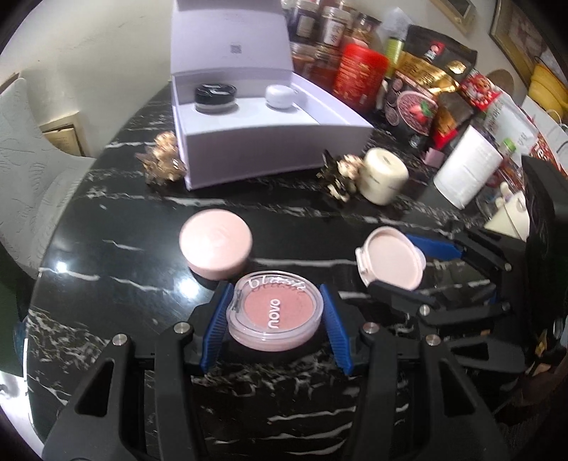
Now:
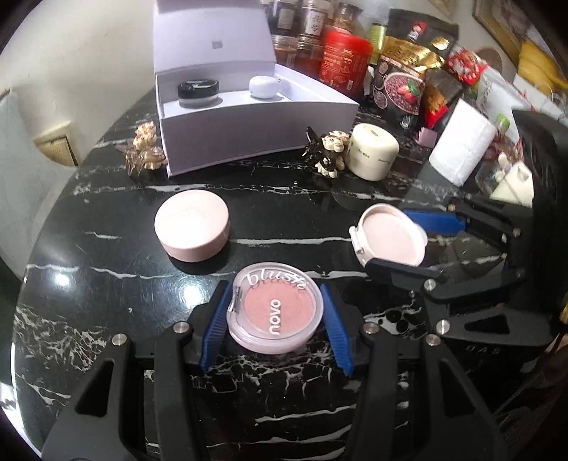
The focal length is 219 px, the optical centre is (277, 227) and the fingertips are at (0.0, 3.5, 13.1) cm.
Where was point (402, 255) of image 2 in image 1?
[402, 278]
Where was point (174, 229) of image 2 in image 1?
[200, 250]
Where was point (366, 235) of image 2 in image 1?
[370, 257]
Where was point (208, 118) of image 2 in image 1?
[229, 135]
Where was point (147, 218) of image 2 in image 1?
[168, 232]
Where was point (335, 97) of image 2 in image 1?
[350, 118]
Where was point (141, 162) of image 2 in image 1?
[161, 173]
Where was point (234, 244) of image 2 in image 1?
[252, 263]
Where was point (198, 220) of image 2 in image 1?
[222, 241]
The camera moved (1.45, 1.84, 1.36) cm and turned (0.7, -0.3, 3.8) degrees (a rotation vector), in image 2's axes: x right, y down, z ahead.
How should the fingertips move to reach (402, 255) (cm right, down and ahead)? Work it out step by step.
Match in image 1: (402, 278)
Lens distortion: too large to triangulate
Depth ≈ 13.3 cm
Right of the camera ≈ 8.7 cm
Down from the camera ≈ 1.9 cm
From the fingertips = (right, down, depth) − fingertips = (8.7, 1.9, 13.3) − (0.0, 3.5, 13.1) = (8.7, -1.6, 0.2) cm
Between the fingers? no
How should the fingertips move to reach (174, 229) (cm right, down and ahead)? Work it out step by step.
Match in image 1: (200, 250)
Lens distortion: too large to triangulate
Depth ≈ 12.2 cm
Right of the camera ≈ -6.2 cm
Down from the camera ≈ 0.1 cm
From the fingertips = (right, down, depth) − fingertips = (-6.2, 0.1, 12.2) − (0.0, 3.5, 13.1) = (-6.2, -3.4, -0.9) cm
Between the fingers? no
